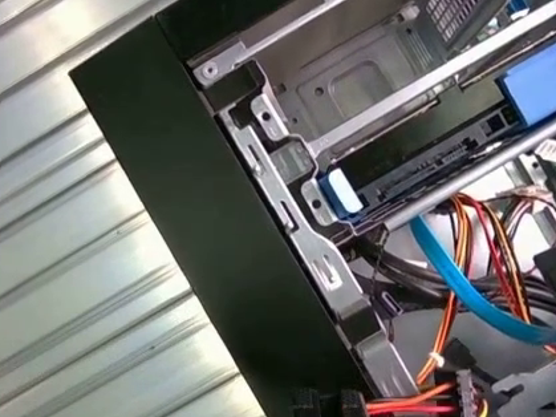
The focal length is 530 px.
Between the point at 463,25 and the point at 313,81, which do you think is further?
the point at 313,81

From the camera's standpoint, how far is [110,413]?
35.9 centimetres

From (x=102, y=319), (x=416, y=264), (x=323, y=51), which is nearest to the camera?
(x=416, y=264)

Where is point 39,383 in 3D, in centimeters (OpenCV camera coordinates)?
(-16.4, 12.0, 36.4)

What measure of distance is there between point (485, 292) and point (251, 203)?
164 millimetres

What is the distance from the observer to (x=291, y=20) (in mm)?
179

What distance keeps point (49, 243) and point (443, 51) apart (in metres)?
0.289

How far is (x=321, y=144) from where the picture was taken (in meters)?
0.191

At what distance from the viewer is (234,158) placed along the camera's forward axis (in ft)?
0.575

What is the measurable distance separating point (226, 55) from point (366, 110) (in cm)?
5.4

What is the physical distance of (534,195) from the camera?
0.310m

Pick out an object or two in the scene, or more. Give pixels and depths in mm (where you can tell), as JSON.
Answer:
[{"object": "disk", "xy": [445, 158], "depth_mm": 189}, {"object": "light-blue data cable", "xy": [473, 298]}]

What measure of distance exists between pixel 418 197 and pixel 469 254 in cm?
9.1

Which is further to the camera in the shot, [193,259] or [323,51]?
[323,51]

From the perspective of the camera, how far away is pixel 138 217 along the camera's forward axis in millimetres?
359

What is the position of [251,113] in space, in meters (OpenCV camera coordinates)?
(-0.009, -0.034, 0.189)

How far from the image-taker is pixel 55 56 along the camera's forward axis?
36.2cm

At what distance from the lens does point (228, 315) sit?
0.176m
